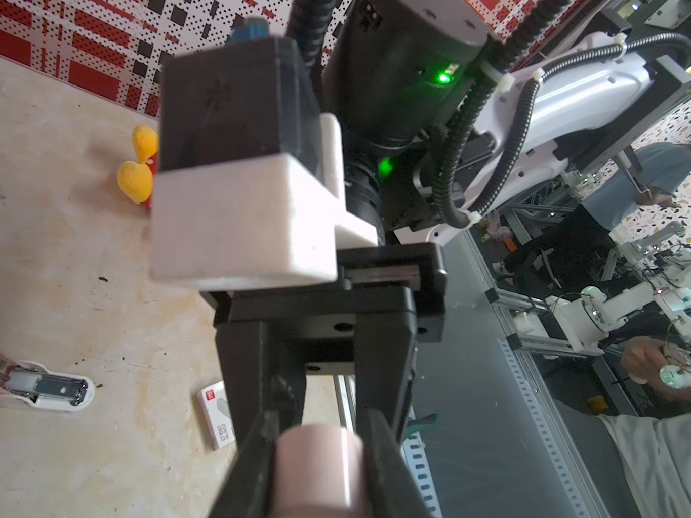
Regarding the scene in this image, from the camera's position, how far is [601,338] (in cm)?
98.6

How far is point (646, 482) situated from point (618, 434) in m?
0.105

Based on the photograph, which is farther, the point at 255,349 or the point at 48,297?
the point at 48,297

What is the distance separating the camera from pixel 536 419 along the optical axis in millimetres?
725

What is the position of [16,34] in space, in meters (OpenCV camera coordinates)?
(-0.463, -0.294, 0.429)

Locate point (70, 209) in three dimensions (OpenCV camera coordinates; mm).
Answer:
(-310, -52, 359)

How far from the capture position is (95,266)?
1.139ft

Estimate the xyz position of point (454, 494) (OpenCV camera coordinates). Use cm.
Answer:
(14.5, 29.8, 49.8)

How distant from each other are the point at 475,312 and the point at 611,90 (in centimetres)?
57.1

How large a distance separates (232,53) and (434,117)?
0.127 metres

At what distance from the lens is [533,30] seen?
0.411 ft

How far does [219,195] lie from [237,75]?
2.3 centimetres

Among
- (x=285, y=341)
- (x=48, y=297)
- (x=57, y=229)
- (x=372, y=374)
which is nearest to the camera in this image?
(x=372, y=374)

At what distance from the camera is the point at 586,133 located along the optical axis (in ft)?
1.144

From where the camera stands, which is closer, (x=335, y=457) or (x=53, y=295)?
(x=335, y=457)

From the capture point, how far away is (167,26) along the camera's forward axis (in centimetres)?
46.7

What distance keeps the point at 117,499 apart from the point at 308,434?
0.304 metres

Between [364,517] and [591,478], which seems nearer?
[364,517]

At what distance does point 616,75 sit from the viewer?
298 mm

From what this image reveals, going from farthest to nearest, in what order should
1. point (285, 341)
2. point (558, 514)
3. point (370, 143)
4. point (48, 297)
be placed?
point (558, 514), point (48, 297), point (370, 143), point (285, 341)

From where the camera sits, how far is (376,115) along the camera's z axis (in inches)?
6.07

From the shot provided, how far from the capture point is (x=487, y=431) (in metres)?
0.610

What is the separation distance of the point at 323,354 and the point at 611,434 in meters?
1.055
